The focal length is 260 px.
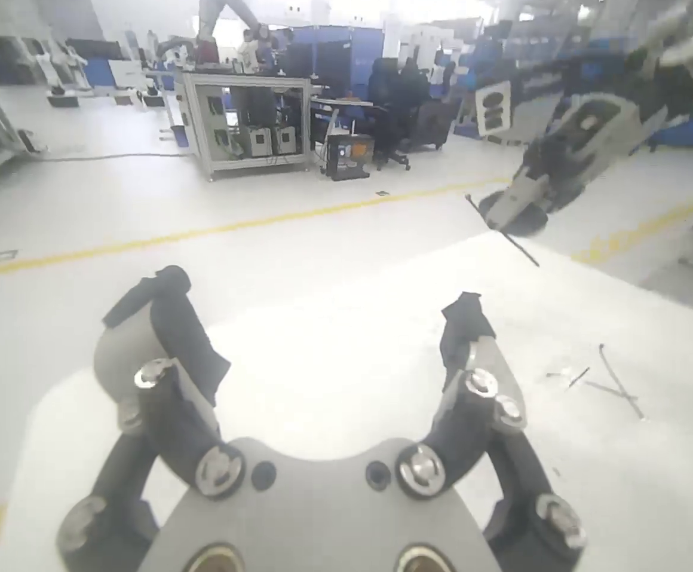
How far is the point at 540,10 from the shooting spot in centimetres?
456.1

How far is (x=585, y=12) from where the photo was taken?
13.986ft

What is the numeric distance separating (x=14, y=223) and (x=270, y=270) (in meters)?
2.086

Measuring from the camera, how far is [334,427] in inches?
12.42

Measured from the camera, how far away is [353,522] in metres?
0.053

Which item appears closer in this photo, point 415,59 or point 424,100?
point 424,100

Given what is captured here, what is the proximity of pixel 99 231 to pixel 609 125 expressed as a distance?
8.759 feet

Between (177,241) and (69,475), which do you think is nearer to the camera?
(69,475)

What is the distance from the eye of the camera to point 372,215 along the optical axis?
8.016ft

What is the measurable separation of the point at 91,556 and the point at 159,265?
197.9cm

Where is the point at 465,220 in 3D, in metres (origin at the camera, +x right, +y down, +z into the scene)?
(1.055, -0.594, 2.503)

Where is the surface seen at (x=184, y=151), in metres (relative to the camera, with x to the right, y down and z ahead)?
(-2.268, -1.864, 3.535)

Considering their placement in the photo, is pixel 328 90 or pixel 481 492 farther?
pixel 328 90

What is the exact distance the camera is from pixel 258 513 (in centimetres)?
5.4

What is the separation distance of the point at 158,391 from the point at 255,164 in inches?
128.57

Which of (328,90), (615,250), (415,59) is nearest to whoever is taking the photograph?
(615,250)

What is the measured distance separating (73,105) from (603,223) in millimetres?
8345

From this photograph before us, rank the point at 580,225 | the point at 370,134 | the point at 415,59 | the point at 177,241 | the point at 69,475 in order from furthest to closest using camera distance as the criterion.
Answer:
1. the point at 415,59
2. the point at 370,134
3. the point at 580,225
4. the point at 177,241
5. the point at 69,475

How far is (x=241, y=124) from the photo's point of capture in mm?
2875

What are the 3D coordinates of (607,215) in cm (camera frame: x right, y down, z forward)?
(259.0, -70.5, 288.8)

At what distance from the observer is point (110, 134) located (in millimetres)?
3814

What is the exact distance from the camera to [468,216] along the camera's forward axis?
2.585 meters

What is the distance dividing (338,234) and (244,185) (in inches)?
53.97
